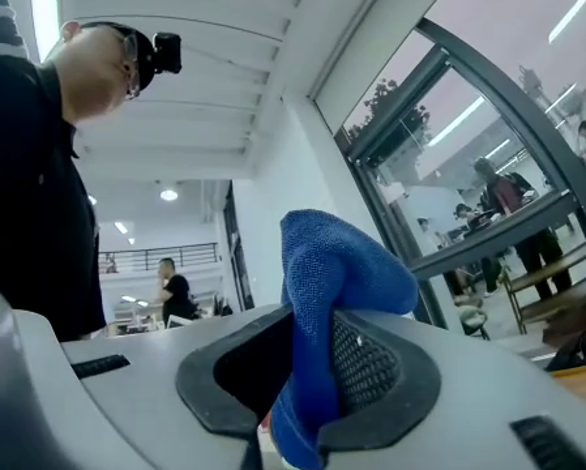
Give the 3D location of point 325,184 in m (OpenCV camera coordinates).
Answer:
(0.186, -0.287, 1.089)

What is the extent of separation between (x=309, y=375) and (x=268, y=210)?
1967mm

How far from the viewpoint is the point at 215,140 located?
204.7cm

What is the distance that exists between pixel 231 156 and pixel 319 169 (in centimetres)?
157.5

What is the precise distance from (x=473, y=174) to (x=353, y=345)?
988mm

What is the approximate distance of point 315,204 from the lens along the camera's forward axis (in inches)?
47.79

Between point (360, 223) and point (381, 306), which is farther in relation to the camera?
point (360, 223)

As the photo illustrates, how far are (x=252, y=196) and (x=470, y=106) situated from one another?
2.333 metres

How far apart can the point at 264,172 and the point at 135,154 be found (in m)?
1.519

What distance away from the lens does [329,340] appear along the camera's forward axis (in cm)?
10.1

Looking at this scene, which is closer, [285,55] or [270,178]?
[285,55]

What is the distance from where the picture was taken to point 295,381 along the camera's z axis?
0.333 ft

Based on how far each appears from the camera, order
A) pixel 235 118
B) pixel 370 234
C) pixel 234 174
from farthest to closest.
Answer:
pixel 234 174 → pixel 235 118 → pixel 370 234

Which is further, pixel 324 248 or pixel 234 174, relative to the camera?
pixel 234 174

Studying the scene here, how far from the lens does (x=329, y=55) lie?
109.8cm

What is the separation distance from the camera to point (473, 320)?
115.4cm

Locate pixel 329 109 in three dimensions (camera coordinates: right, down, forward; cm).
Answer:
(26.4, -94.4, 127.8)

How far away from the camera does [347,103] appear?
1103 millimetres

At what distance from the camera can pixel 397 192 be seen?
3.344ft

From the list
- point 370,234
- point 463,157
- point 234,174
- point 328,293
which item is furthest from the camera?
point 234,174

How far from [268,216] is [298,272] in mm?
1962

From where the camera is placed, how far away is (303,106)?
1361 millimetres

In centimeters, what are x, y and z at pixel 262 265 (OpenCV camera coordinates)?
(-36.4, 37.4, 239.6)
